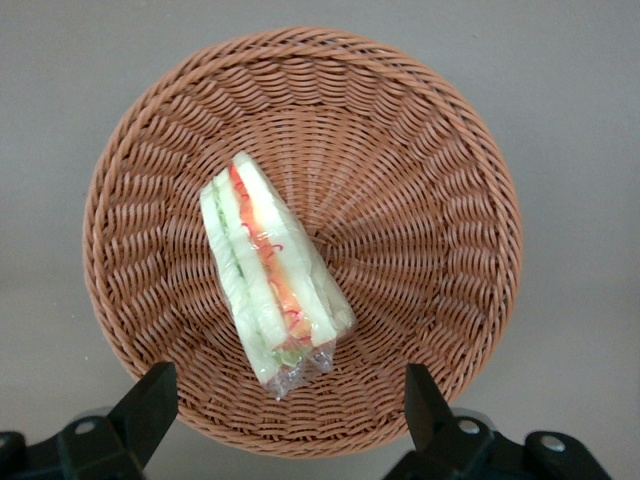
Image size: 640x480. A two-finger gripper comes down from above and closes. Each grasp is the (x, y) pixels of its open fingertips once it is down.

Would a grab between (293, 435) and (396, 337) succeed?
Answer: No

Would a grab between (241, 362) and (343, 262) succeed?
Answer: Yes

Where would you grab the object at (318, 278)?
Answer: [[223, 341], [336, 256]]

